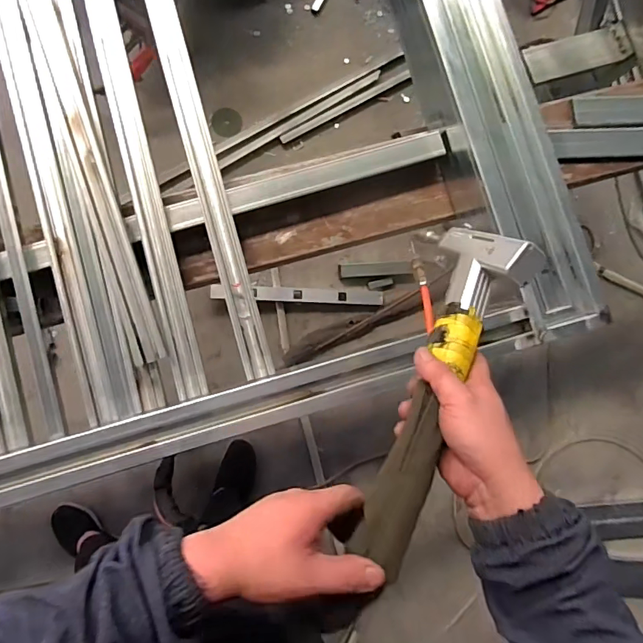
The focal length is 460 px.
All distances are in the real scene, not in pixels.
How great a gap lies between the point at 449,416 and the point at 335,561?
15.2 cm

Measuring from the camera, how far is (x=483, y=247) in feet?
1.680

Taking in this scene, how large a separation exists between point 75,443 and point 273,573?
333 mm

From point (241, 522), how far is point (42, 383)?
14.62 inches

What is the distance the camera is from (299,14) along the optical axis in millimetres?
1395

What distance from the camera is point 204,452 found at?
4.438ft

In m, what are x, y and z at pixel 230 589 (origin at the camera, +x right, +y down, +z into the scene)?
(-0.070, 0.197, 0.347)

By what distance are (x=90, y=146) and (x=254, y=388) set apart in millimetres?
398

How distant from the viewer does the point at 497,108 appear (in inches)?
27.54

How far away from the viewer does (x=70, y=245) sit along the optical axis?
59.1cm

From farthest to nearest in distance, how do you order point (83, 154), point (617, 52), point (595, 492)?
point (595, 492) > point (617, 52) > point (83, 154)

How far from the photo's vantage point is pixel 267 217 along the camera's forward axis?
68.6 cm

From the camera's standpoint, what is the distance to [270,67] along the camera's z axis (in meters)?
1.357

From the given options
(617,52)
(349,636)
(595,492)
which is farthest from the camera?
(595,492)

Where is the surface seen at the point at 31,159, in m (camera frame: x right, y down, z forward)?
(-0.408, -0.228, 0.588)

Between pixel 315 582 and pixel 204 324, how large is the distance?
0.940 m

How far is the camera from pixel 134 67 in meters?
0.621

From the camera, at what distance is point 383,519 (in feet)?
1.349

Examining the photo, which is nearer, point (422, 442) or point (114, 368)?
point (422, 442)

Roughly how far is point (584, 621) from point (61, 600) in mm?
368

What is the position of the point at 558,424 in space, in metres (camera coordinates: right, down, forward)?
(0.686, 0.298, 1.464)

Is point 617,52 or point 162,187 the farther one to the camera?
point 617,52
